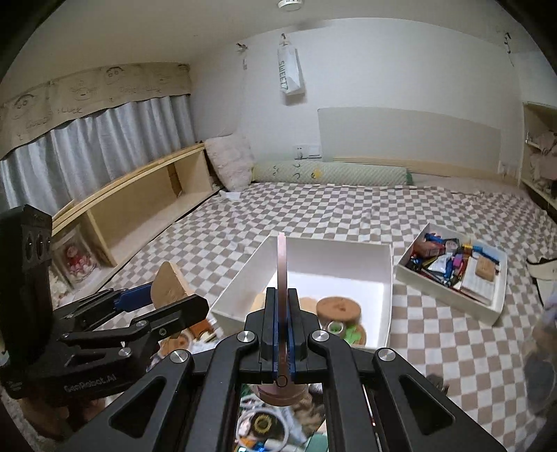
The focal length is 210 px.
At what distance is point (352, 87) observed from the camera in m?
0.886

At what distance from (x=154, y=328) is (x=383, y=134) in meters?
1.248

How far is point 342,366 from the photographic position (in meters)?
0.062

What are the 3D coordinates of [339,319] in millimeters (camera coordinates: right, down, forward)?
(116, 156, 391)

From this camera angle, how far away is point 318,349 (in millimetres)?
75

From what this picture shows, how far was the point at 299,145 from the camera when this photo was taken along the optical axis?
1.188m

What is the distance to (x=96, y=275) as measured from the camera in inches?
23.51

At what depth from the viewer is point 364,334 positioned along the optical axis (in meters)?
0.375

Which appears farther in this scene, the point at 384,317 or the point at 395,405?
the point at 384,317

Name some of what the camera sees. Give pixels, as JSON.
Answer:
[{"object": "white box", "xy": [386, 278]}, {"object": "beige valance", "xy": [93, 87]}]

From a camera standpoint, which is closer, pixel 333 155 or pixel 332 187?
pixel 332 187

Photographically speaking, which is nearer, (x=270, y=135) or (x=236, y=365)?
(x=236, y=365)

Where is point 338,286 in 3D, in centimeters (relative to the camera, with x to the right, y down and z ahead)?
(14.4, 11.7, 51.2)

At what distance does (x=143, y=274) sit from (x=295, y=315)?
0.727 metres

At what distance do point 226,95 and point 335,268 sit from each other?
4.160ft

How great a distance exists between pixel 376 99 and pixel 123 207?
1.423 meters

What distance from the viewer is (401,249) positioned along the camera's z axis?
22.71 inches

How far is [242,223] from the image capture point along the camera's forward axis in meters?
0.855
